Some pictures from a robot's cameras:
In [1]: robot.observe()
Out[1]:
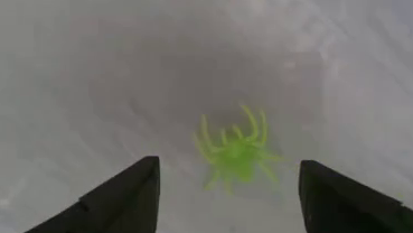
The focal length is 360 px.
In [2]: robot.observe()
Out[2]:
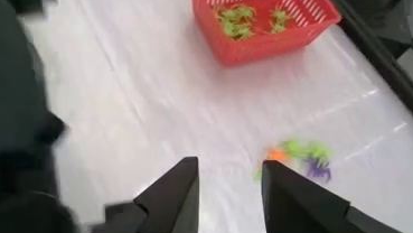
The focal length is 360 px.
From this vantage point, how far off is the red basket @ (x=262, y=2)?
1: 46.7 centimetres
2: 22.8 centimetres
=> 1
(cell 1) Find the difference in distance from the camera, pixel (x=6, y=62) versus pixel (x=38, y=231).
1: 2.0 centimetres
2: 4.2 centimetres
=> 2
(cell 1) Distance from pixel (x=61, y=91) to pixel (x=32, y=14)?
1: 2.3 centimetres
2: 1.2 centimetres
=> 1
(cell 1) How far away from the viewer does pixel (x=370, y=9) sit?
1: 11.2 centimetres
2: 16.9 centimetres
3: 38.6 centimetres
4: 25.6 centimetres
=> 1
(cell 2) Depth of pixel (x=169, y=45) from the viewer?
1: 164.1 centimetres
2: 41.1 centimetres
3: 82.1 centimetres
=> 2
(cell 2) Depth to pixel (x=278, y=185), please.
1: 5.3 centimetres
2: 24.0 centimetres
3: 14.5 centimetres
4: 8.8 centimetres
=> 4
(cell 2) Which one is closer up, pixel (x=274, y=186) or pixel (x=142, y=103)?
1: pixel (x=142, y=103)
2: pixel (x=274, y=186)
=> 2
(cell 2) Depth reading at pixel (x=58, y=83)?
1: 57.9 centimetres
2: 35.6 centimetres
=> 2
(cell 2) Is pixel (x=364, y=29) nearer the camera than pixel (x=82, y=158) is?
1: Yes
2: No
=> 2
